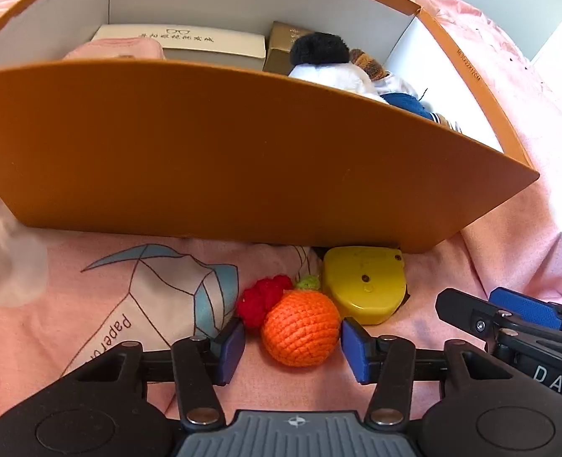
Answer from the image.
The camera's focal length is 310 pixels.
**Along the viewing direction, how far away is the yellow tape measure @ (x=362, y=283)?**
17.0 centimeters

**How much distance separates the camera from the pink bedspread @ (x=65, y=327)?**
12.3 centimeters

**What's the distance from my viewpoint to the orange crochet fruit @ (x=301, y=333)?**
13.9 centimeters

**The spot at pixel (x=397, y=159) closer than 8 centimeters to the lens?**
no

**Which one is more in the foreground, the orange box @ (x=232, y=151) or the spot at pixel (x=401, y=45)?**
the orange box @ (x=232, y=151)

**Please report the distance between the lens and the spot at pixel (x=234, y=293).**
16.4 centimeters

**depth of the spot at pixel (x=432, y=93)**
23.2 centimeters

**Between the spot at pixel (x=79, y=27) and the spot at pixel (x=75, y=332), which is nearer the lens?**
the spot at pixel (x=75, y=332)

